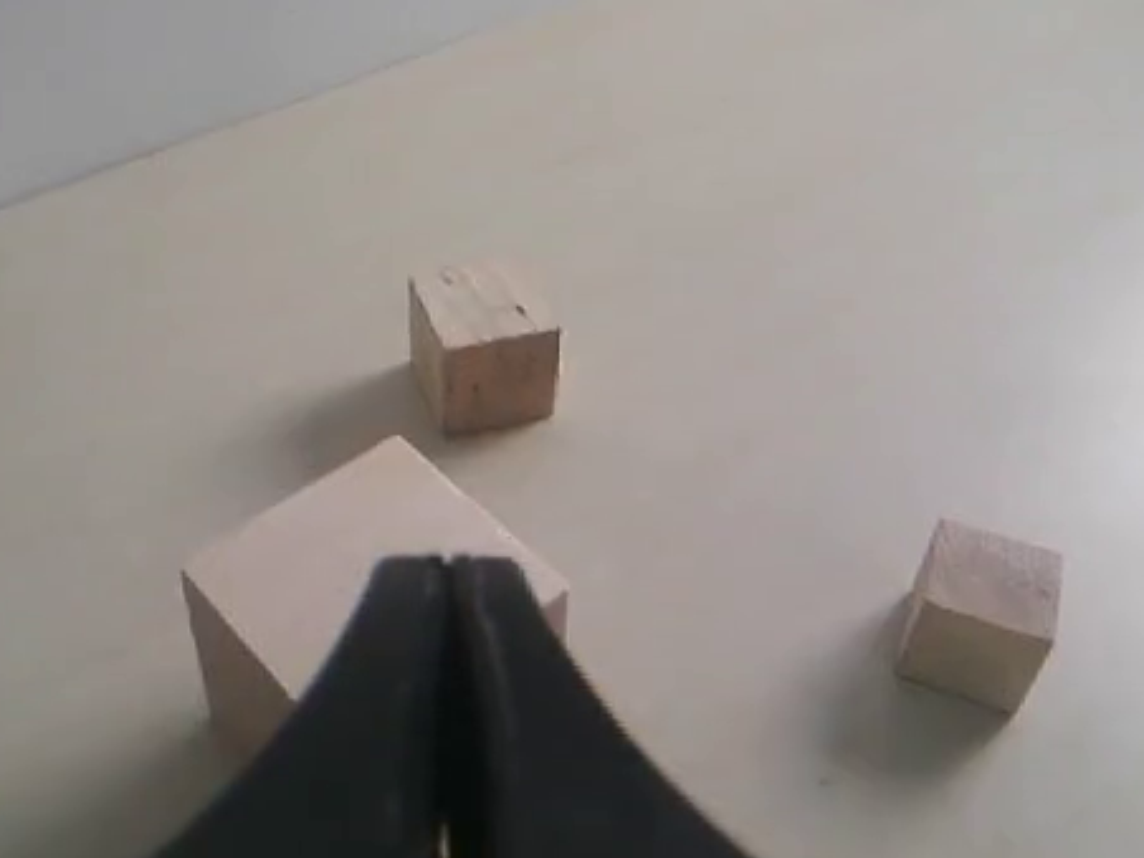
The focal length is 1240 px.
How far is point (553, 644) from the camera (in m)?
0.098
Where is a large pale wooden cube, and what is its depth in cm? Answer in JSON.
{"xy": [274, 590], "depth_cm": 34.7}
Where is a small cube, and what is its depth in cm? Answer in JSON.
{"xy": [983, 616], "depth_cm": 39.1}
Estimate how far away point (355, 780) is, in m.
0.078
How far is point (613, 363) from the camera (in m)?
0.537
